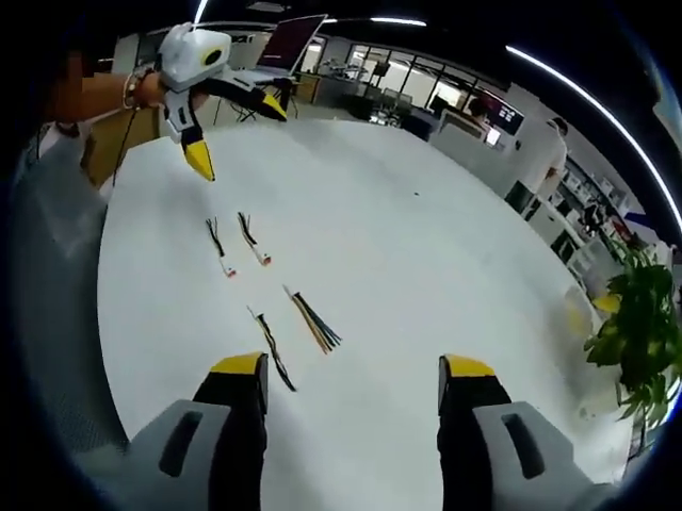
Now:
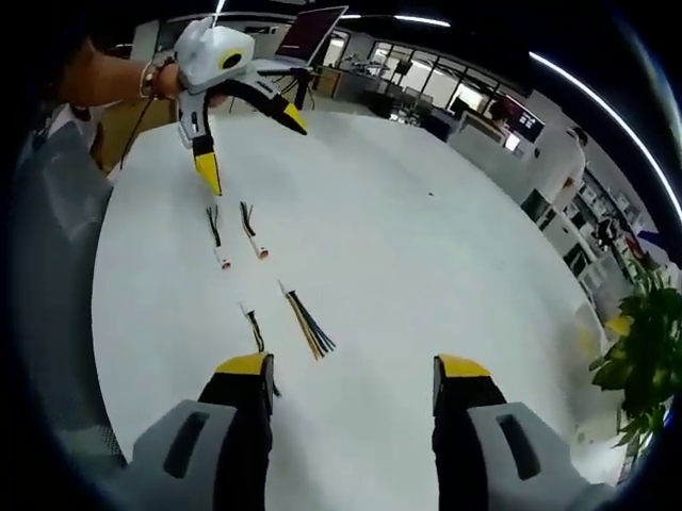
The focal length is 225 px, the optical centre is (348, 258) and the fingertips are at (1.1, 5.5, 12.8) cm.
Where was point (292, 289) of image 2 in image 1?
[297, 291]
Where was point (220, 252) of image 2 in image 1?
[224, 262]
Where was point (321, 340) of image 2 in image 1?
[328, 336]
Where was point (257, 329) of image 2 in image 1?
[267, 330]
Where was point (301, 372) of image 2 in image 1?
[309, 368]
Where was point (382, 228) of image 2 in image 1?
[374, 230]
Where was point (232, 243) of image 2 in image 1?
[235, 252]
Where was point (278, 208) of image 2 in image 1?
[272, 215]
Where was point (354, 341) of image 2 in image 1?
[357, 336]
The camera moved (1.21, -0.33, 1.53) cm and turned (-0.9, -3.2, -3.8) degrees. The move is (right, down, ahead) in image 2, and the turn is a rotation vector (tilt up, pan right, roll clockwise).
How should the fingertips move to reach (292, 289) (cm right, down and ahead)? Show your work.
Match in image 1: (297, 291)
Lens distortion: small
With the camera's turn undone = (297, 291) rotated by (0.9, 3.2, 3.8) degrees = (308, 284)
Disparity in x = 308 - 292 = 16 px
Pixels from centre = 308 - 348 = -40 px
Depth = (focal length * move right - pixels from centre * move ahead) / disparity = (225 * 1.21 - (-40) * 1.53) / 16 = (272.25 - (-61.2)) / 16 = 333.45 / 16 = 20.8 cm
Right of the camera = (x - centre x) * depth / focal length = (292 - 348) * 20.8 / 225 = -5.2 cm
Down from the camera = (y - centre y) * depth / focal length = (289 - 258) * 20.8 / 225 = 2.9 cm
From the fingertips = (right, down, depth) - fingertips = (-5.2, 2.9, 20.8) - (1.1, 5.5, 12.8) = (-6.3, -2.6, 8.0) cm
Would the fingertips close on that exact spot? no
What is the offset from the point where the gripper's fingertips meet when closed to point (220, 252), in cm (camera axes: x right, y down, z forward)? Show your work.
Match in image 1: (224, 262)
Lens distortion: too large to triangulate
Depth by eye ≈ 21.3 cm
Right of the camera ≈ -13.8 cm
Down from the camera ≈ -0.6 cm
From the fingertips = (right, down, depth) - fingertips = (-13.8, -0.6, 21.3) - (1.1, 5.5, 12.8) = (-14.9, -6.1, 8.5) cm
Would the fingertips close on that exact spot? no
